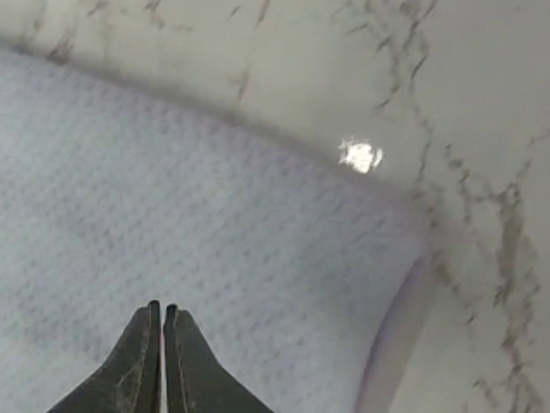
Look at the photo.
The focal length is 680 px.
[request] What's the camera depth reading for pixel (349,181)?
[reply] ~178 mm
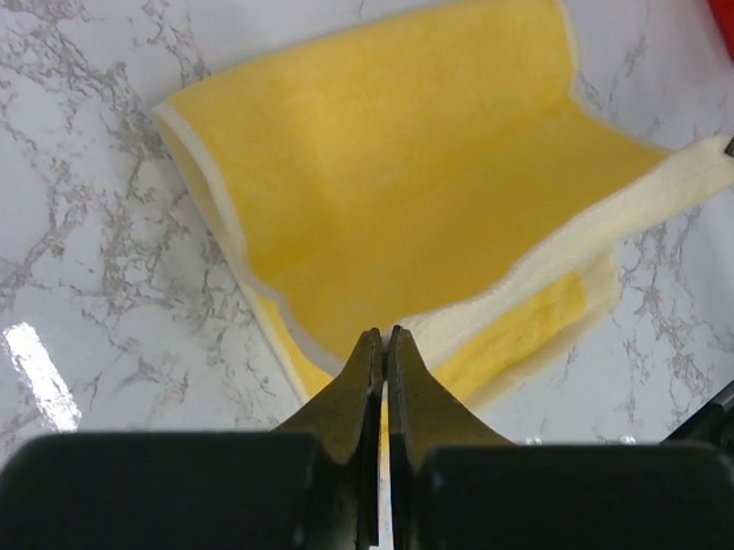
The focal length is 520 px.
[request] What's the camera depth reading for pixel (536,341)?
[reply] ~341 mm
